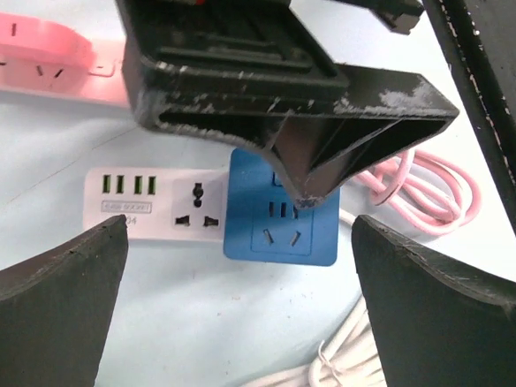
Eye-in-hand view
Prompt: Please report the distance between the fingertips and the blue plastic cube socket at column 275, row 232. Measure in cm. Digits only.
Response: 5.3

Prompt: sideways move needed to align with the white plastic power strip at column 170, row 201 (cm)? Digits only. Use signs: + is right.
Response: -4.8

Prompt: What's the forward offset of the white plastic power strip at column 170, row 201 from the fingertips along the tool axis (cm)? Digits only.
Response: 7.3

